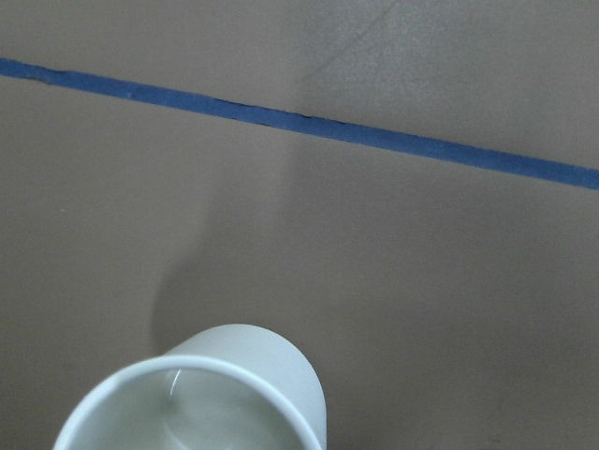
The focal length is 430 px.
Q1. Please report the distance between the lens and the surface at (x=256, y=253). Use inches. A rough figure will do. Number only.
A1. 9

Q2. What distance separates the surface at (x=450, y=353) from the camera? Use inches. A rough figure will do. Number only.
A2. 9

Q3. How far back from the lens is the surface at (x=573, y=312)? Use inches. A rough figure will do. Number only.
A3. 9

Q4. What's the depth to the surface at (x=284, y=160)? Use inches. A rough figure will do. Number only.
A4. 9

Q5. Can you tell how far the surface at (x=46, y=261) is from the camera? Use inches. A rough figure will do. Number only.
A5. 9

